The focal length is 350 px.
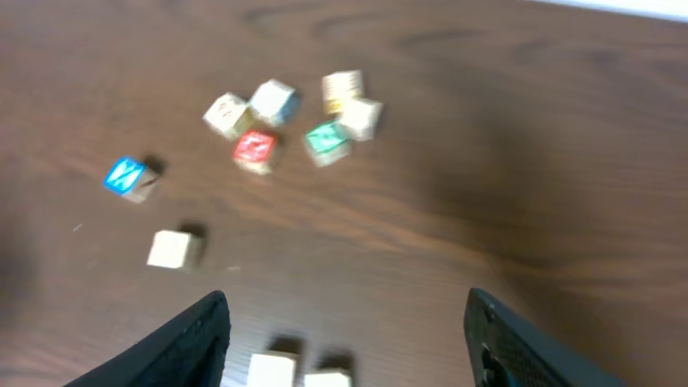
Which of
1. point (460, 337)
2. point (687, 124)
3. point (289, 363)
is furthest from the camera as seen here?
point (687, 124)

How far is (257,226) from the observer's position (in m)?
0.353

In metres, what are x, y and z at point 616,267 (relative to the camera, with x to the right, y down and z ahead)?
(0.262, 0.072, 0.328)

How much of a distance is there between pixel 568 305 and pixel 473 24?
330mm

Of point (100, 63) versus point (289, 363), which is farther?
point (100, 63)

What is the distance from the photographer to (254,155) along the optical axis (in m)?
0.346

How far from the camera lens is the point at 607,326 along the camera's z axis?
31.3 centimetres

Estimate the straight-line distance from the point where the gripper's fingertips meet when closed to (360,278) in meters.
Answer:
0.244

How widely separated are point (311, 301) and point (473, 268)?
0.518 feet

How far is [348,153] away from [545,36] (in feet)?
0.919

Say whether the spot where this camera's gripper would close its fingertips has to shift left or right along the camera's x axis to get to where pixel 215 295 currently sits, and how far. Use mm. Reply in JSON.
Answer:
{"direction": "left", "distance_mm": 32}

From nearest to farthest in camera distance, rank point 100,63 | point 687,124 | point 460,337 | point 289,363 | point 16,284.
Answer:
point 289,363 → point 460,337 → point 16,284 → point 687,124 → point 100,63

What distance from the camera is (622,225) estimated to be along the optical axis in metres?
0.341

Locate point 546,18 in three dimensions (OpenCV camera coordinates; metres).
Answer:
(0.251, -0.211, 0.421)

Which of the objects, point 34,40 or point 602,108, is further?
point 34,40

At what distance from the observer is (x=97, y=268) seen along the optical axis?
0.345 metres

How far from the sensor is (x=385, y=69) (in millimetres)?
406

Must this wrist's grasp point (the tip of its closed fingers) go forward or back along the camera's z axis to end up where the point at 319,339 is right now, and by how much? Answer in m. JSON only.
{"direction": "forward", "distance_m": 0.223}

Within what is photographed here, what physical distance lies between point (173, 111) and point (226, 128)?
9.1cm

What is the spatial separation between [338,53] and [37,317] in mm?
415

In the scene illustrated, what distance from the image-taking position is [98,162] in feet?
1.251

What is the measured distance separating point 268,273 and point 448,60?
313 millimetres

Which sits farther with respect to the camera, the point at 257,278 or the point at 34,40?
the point at 34,40

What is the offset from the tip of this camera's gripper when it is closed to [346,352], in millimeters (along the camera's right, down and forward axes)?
(5, 110, 219)

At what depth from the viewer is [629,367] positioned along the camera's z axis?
0.302m

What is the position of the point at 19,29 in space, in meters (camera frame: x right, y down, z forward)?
(-0.412, -0.209, 0.445)

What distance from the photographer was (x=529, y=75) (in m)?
0.397
